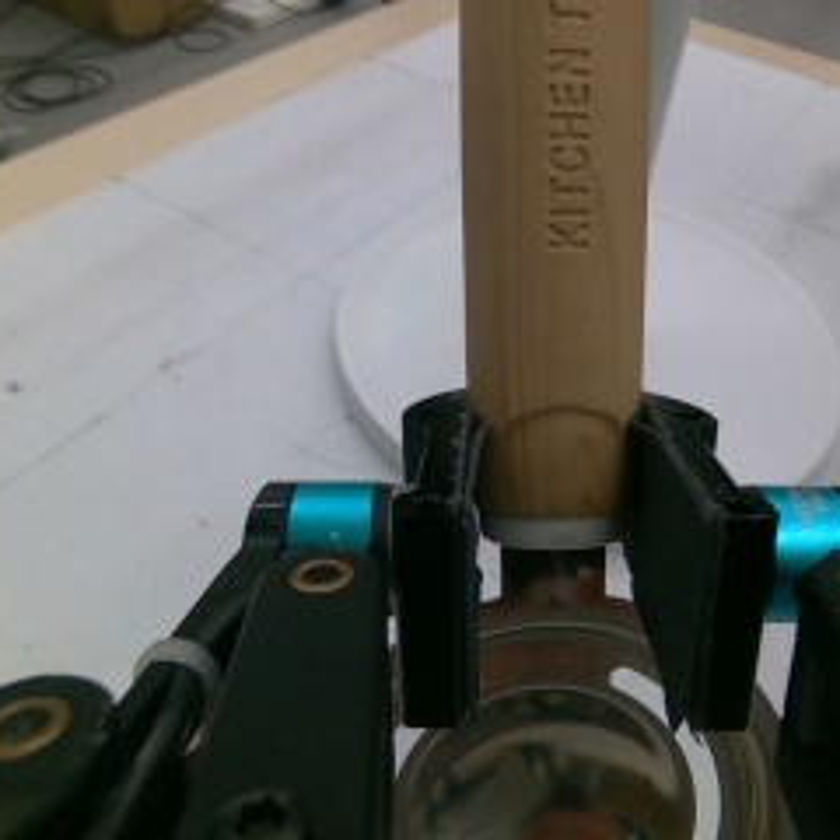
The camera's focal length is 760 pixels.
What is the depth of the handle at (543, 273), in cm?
9.8
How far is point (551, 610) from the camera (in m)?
0.09
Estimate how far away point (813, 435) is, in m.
0.28
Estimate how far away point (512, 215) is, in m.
0.09
